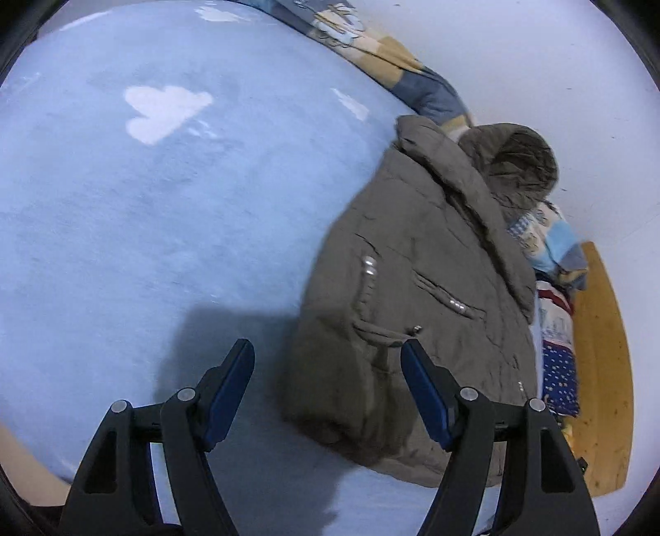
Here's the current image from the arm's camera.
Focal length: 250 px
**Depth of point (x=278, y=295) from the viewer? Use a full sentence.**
The camera sees point (x=278, y=295) at a depth of 14.1 cm.

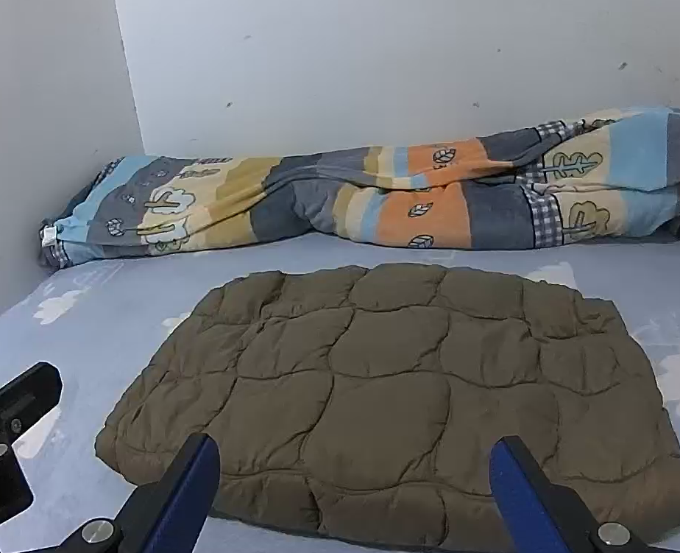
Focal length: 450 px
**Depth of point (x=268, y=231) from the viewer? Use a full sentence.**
The camera sees point (x=268, y=231) at a depth of 92.7 cm.

